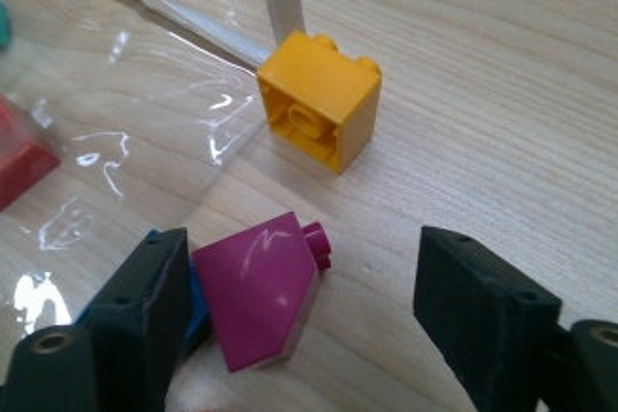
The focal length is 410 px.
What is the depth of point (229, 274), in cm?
10.2
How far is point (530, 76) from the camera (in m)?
0.140
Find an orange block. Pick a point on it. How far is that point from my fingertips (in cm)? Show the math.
Where the fingertips would meet: pixel (300, 251), depth ~ 11.2 cm
Orange block: pixel (322, 101), depth ~ 11.3 cm
Ahead = object depth - fingertip depth = 11.3 - 11.2 = 0.1 cm
Right of the fingertips ~ 0.6 cm
Down from the fingertips ~ -4.1 cm
Distance = sqrt(ahead**2 + right**2 + down**2) = sqrt(0.1**2 + 0.6**2 + (-4.1)**2) = 4.1 cm
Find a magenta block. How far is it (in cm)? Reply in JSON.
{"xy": [261, 284], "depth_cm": 10.0}
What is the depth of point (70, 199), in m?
0.152
